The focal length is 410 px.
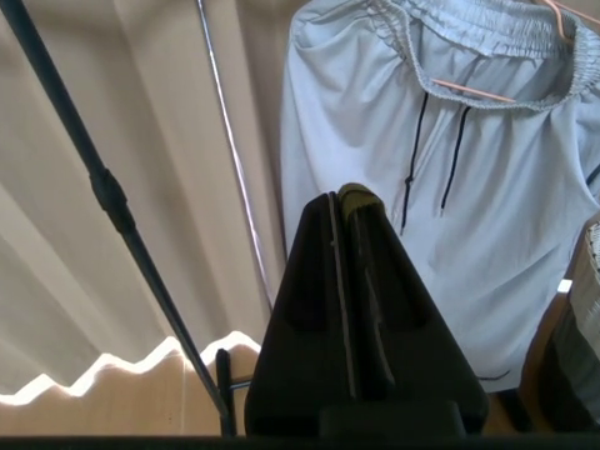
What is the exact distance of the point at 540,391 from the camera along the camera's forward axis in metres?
1.073

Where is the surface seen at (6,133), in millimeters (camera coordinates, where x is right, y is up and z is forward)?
(-464, 146, 662)

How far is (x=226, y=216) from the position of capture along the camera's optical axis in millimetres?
865

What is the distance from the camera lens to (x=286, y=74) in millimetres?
628

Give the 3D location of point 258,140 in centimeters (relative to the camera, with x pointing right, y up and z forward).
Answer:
(-6.9, 14.1, 68.7)

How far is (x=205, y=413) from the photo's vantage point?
46.35 inches

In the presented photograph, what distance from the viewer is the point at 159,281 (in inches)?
26.87

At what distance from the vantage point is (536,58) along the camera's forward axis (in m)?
0.427

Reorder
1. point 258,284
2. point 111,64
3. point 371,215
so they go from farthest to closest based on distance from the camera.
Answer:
point 258,284 > point 111,64 > point 371,215

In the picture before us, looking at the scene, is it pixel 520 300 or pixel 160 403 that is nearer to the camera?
pixel 520 300

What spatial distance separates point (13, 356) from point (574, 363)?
138.4 centimetres

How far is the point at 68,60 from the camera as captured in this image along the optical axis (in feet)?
1.936

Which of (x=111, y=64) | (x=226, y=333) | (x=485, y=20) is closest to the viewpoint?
(x=485, y=20)

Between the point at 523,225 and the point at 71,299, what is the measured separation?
97.4 cm

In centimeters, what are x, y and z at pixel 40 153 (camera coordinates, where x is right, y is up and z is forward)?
(-44.2, 12.3, 71.1)

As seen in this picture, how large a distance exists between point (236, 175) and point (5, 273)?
58.3 centimetres

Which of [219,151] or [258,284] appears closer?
[219,151]

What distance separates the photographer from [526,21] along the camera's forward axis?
1.388 ft

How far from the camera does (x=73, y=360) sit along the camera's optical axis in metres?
1.209

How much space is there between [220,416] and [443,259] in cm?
79.3

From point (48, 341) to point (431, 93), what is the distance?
3.740 ft

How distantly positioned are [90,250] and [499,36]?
84.5 centimetres

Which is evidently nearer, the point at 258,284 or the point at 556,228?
the point at 556,228
